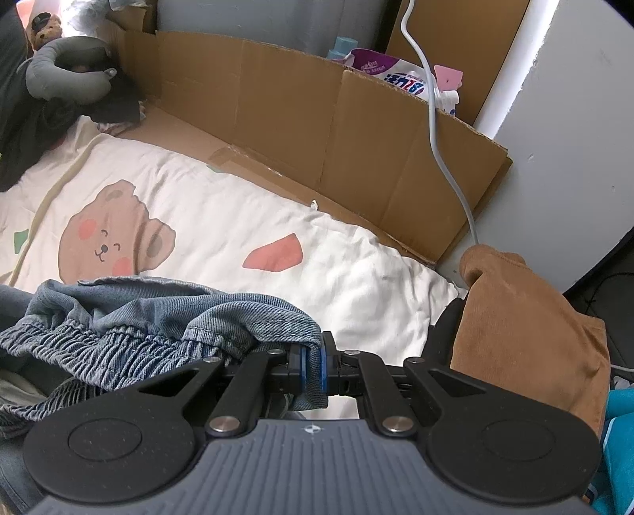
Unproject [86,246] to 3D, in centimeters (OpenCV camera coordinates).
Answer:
(-33.8, -3.3, 34.3)

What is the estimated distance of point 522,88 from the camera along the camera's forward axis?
0.697 ft

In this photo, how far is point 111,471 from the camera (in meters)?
0.035

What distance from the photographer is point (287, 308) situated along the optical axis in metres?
0.130

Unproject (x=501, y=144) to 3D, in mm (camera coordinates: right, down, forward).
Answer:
(219, -145, 271)

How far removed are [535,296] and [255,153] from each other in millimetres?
504

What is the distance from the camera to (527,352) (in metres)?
0.203

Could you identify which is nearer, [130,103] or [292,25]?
[292,25]

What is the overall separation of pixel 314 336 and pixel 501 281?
0.214m

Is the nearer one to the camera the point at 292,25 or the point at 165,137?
the point at 292,25

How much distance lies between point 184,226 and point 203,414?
0.377 metres

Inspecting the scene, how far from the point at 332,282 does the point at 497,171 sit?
0.250 m

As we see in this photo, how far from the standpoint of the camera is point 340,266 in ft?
1.277

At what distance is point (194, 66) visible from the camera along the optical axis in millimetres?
470

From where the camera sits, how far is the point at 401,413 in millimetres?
60

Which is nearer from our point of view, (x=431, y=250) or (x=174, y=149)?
(x=431, y=250)

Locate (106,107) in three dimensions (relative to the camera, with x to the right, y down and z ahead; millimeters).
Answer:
(-508, -396, 510)

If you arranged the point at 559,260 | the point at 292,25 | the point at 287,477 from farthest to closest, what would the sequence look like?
the point at 292,25
the point at 559,260
the point at 287,477

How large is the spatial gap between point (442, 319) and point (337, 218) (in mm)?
213

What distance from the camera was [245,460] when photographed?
0.153 ft

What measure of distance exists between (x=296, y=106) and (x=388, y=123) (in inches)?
6.14

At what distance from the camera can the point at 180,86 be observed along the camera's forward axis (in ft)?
1.727

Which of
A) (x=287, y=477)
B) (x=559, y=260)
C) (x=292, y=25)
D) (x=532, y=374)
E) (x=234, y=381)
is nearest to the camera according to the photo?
(x=287, y=477)
